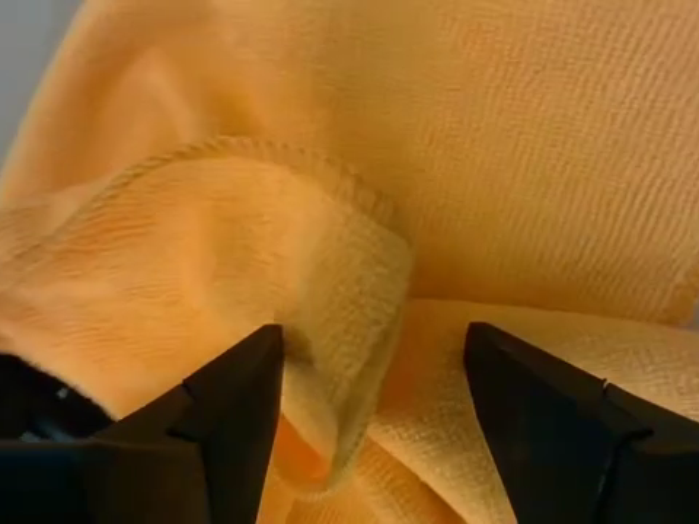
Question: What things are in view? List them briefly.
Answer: An orange cloth, black gripper fingers, a grey surface

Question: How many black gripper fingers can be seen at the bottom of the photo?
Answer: Two fingers

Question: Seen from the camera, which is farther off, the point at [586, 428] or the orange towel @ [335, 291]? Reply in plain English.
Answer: The orange towel @ [335, 291] lies farther out.

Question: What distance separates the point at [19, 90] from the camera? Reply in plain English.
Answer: 13.9 centimeters, roughly.

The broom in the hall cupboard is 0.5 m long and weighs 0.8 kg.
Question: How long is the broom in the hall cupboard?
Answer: The broom in the hall cupboard is 0.5 m long.

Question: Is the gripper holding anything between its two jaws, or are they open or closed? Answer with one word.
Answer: Open

